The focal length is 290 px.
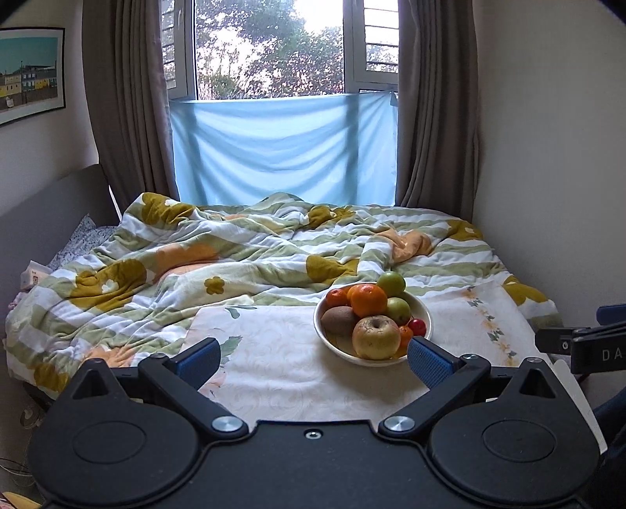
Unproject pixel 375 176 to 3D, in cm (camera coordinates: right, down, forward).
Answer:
(36.2, -56.6, 162.2)

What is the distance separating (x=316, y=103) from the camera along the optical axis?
1.387 metres

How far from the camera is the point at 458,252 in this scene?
1.034 meters

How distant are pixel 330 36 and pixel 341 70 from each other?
220mm

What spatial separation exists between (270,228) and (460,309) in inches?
33.41

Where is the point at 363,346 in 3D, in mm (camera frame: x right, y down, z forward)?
(70, 101, 391)

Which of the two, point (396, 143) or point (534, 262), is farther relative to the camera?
point (396, 143)

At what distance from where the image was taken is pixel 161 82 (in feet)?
3.584

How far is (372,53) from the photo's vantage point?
124.4 cm

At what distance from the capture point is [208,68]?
126.6 cm

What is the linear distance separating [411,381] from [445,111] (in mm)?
1404

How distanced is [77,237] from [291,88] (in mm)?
1347

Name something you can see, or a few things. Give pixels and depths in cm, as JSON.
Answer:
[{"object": "yellow-brown apple", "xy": [375, 338], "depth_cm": 38.6}, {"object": "flowered cloth", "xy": [281, 352], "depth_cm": 45.2}, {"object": "kiwi", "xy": [338, 319], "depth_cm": 45.6}]

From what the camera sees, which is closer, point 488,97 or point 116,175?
point 488,97

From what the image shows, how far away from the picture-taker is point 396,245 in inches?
41.10

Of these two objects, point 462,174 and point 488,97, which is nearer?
point 488,97

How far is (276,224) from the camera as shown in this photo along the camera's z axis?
3.939 feet

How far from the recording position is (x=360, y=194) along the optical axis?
1.671m
